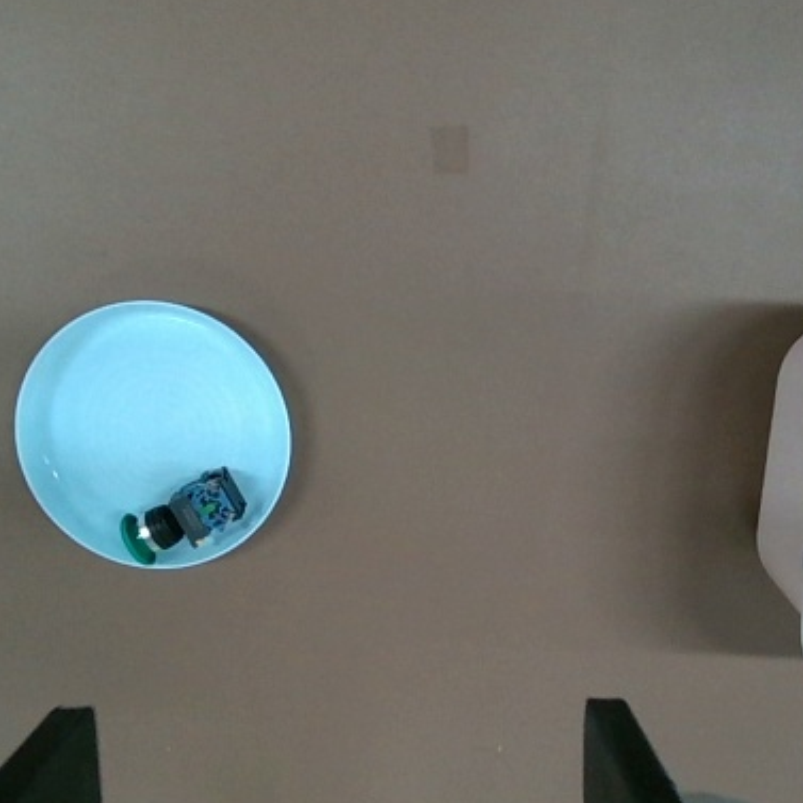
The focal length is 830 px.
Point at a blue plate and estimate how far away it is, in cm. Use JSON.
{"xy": [143, 397], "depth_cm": 56.3}
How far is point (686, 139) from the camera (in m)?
0.528
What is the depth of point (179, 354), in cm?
55.6
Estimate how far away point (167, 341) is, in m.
0.554
